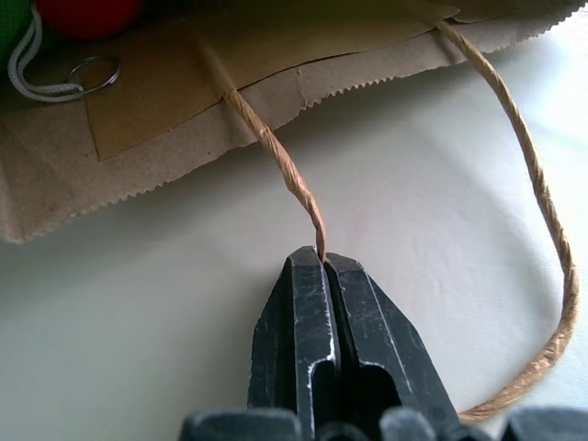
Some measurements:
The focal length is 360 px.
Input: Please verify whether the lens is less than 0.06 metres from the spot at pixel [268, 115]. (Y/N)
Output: N
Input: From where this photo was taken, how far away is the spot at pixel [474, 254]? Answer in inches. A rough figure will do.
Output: 4 inches
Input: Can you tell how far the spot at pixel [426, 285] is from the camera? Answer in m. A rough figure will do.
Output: 0.11 metres
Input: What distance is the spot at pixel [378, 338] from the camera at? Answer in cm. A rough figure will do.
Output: 6 centimetres
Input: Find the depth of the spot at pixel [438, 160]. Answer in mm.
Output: 133 millimetres
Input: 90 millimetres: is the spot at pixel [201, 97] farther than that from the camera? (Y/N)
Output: Y
